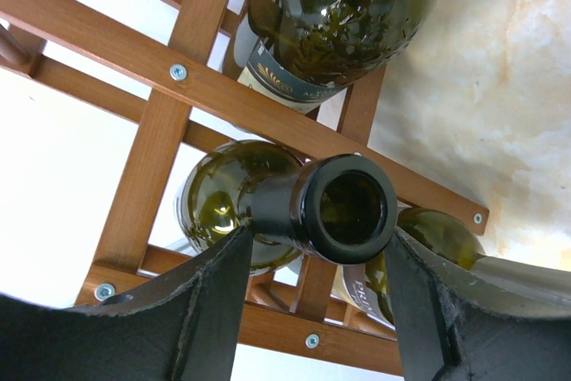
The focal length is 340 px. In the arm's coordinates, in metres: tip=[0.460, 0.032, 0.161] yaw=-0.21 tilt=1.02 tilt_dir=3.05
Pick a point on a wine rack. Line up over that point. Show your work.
Wine rack: pixel (46, 25)
Going straight down, the gripper lands at: (527, 119)
Error right in the image: about -0.117 m
Error up in the image: about 0.056 m
Image right, in the arm's axes = (cos(yaw), sin(yaw)) = (cos(-0.21), sin(-0.21)) = (0.978, -0.208)
Image up, in the arm's axes = (-sin(yaw), cos(yaw)) = (0.208, 0.978)
Move = error right * image right + error up * image up = -0.117 * (0.978, -0.208) + 0.056 * (0.208, 0.978) = (-0.103, 0.079) m
New position = tip + move = (0.460, 0.032) + (-0.103, 0.079) = (0.357, 0.111) m
Distance to move = sqrt((-0.103)^2 + 0.079^2) = 0.130 m
Lined up before the move (within 0.02 m)? 0.130 >= 0.02, so no
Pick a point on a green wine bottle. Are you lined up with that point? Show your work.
Green wine bottle: pixel (308, 44)
Going straight down, the gripper lands at: (527, 119)
Error right in the image: about -0.056 m
Error up in the image: about 0.050 m
Image right, in the arm's axes = (cos(yaw), sin(yaw)) = (cos(-0.21), sin(-0.21)) = (0.978, -0.208)
Image up, in the arm's axes = (-sin(yaw), cos(yaw)) = (0.208, 0.978)
Move = error right * image right + error up * image up = -0.056 * (0.978, -0.208) + 0.050 * (0.208, 0.978) = (-0.044, 0.061) m
New position = tip + move = (0.460, 0.032) + (-0.044, 0.061) = (0.416, 0.093) m
Distance to move = sqrt((-0.044)^2 + 0.061^2) = 0.075 m
Lined up (within 0.02 m)? 0.075 >= 0.02, so no
